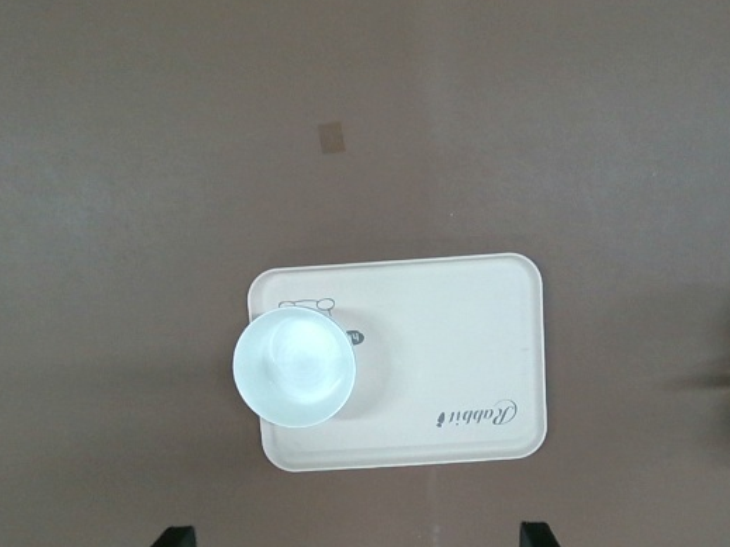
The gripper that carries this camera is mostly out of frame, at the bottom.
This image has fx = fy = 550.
fingertips to the white bowl at (293, 363) - 41.7 centimetres
